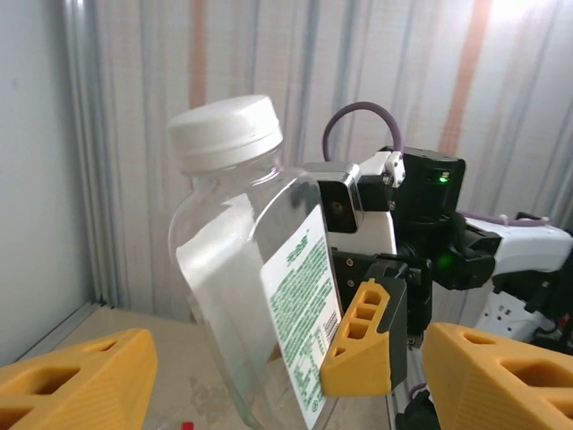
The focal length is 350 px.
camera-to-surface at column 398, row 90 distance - 67.7 cm
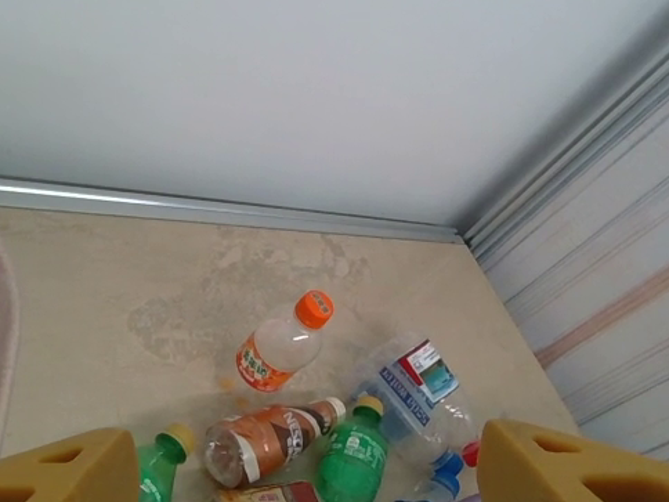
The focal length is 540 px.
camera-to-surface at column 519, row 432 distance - 8.6 cm
